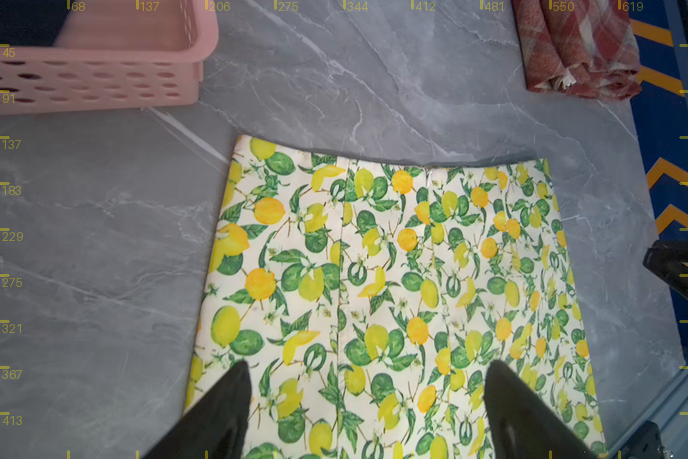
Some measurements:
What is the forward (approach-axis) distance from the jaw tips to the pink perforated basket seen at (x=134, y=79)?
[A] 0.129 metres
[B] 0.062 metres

A

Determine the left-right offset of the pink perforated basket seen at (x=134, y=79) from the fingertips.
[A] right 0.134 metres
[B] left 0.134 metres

B

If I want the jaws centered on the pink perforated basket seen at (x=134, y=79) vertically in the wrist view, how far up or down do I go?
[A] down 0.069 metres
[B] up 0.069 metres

B

